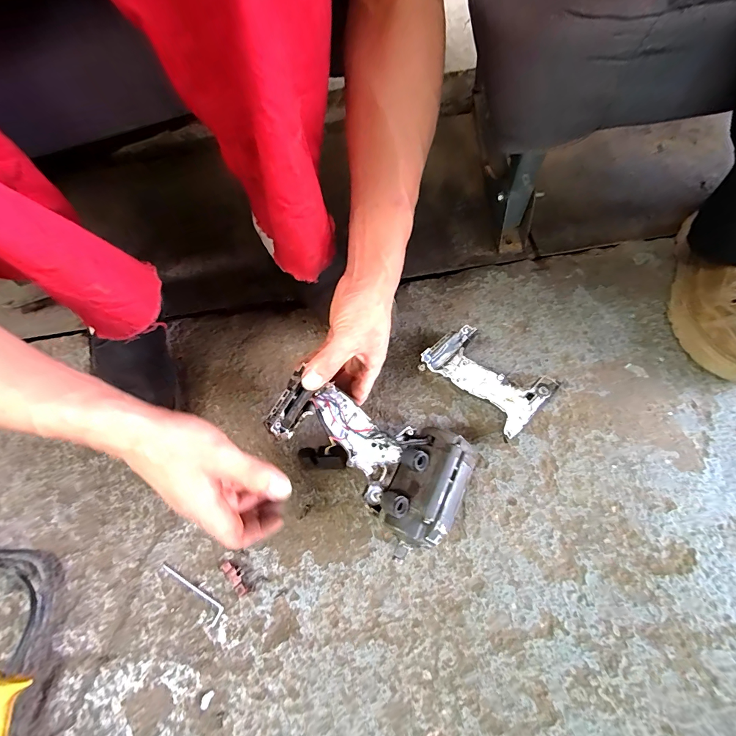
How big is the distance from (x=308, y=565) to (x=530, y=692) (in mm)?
242

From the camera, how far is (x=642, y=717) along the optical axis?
329 millimetres

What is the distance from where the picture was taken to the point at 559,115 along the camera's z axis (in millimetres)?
350

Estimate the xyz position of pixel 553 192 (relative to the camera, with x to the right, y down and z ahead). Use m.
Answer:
(0.306, -0.290, 0.598)

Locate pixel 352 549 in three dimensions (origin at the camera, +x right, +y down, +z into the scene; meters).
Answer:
(-0.017, 0.200, 0.400)

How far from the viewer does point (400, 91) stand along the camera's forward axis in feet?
1.01

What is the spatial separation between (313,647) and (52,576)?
0.980 feet

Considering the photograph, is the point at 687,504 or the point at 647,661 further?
the point at 687,504

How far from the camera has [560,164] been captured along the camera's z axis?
614 mm

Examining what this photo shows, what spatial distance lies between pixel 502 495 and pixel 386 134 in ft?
1.28

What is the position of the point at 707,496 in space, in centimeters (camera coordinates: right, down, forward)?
(37.8, 14.3, 40.3)

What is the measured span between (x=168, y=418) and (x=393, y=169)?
0.964 feet

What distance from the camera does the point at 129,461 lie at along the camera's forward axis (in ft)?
0.95

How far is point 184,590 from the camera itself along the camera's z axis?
1.291 ft

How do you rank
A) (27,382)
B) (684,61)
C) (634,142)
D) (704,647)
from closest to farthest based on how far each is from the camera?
(27,382) → (684,61) → (704,647) → (634,142)

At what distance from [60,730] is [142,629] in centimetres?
10.2

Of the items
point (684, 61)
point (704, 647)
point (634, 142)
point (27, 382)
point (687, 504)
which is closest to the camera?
point (27, 382)

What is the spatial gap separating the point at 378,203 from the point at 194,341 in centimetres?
33.5

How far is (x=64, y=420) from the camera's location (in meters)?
0.26

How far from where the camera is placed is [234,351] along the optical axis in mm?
512

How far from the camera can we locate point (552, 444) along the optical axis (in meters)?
0.43

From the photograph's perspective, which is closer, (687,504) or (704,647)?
(704,647)

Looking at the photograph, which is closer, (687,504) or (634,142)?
(687,504)
